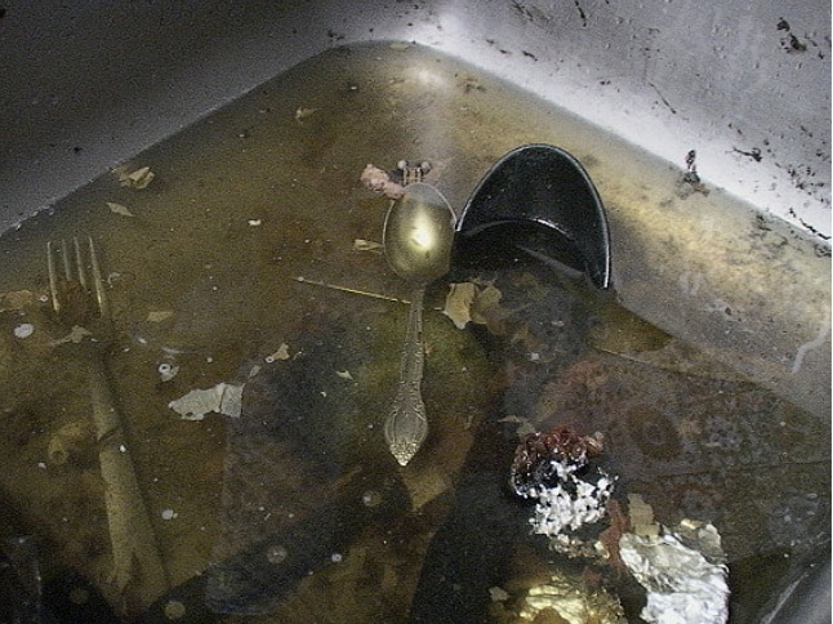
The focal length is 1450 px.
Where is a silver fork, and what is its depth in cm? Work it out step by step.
Position in the image: (107, 426)
Opposite edges: (68, 243), (146, 606)
Size in pixels = sqrt((146 - 68)^2 + (606 - 243)^2) = 371 px
Physical size ≈ 17.6 cm
Depth = focal length * physical size / size in pixels = 1450 * 17.6 / 371 = 68.8 cm
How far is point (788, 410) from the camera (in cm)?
71.0
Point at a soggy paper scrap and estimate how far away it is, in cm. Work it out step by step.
Position in the image: (209, 402)
Opposite edges: (169, 408), (241, 395)
Size in pixels = sqrt((241 - 169)^2 + (408 - 395)^2) = 73 px
Physical size ≈ 3.6 cm
Depth = focal length * physical size / size in pixels = 1450 * 3.6 / 73 = 71.5 cm
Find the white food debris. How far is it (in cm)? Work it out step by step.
Position in the image: (569, 502)
Opposite edges: (530, 522), (613, 480)
Size in pixels = sqrt((613 - 530)^2 + (522 - 480)^2) = 93 px
Physical size ≈ 4.3 cm
Depth = focal length * physical size / size in pixels = 1450 * 4.3 / 93 = 67.0 cm
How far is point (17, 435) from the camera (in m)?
0.701
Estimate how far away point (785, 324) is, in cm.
75.3
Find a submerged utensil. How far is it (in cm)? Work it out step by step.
Position in the image: (417, 267)
Opposite edges: (404, 463), (422, 182)
Size in pixels = sqrt((422 - 404)^2 + (463 - 182)^2) = 282 px
Physical size ≈ 14.7 cm
Depth = focal length * physical size / size in pixels = 1450 * 14.7 / 282 = 75.6 cm
